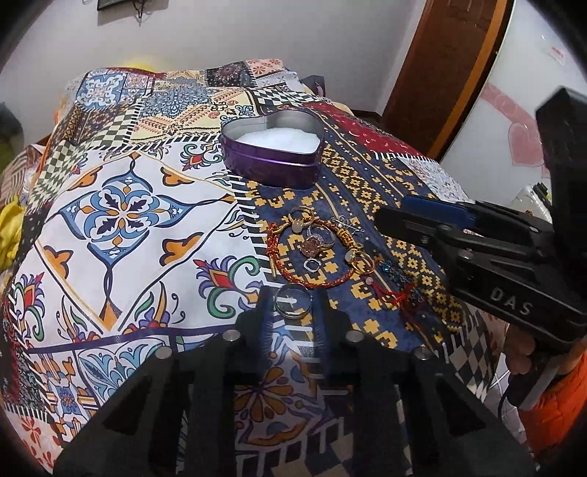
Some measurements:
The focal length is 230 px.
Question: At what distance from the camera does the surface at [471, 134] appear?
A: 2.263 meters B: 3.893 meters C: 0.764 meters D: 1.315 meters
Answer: C

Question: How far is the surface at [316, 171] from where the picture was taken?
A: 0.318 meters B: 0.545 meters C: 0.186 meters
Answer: C

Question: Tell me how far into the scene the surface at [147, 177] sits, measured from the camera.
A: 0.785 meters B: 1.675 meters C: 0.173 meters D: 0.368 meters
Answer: C

